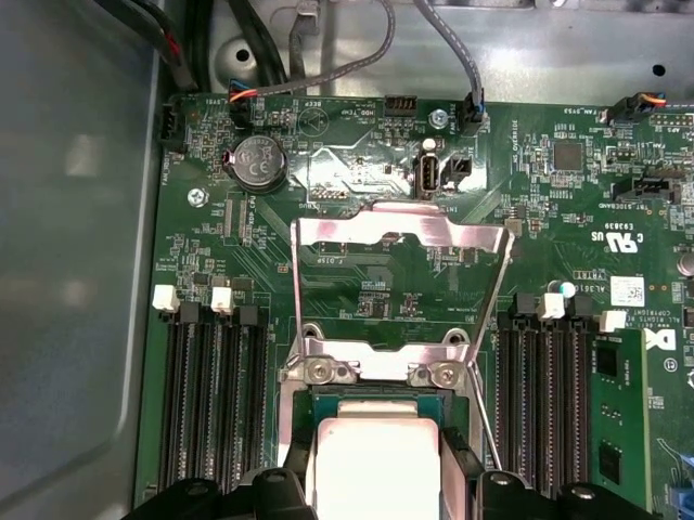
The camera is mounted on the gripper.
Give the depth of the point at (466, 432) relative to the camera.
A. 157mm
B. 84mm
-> A
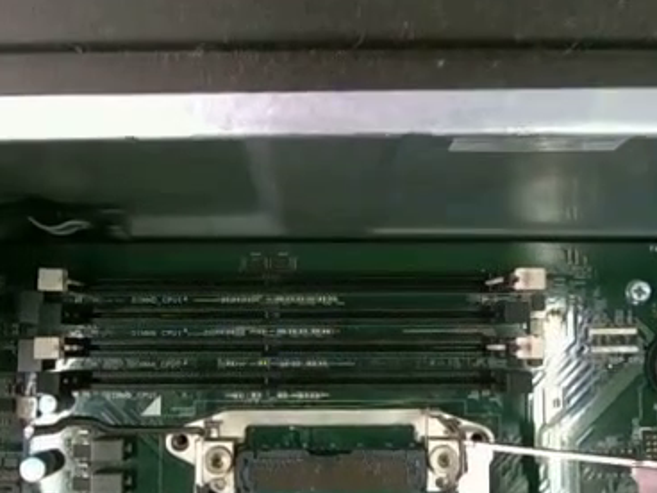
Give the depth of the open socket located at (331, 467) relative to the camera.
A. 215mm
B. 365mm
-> A
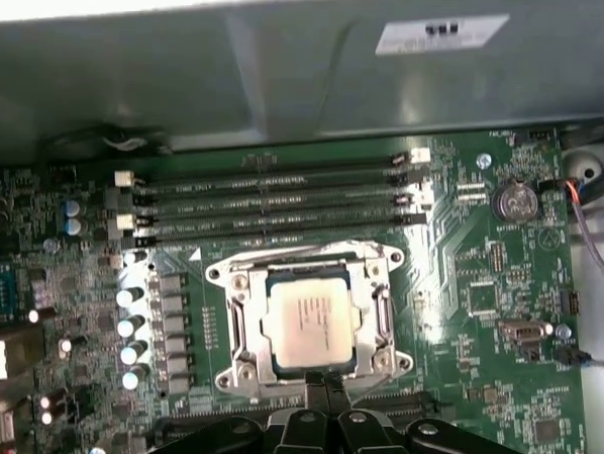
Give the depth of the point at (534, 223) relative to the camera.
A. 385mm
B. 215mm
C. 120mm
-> B
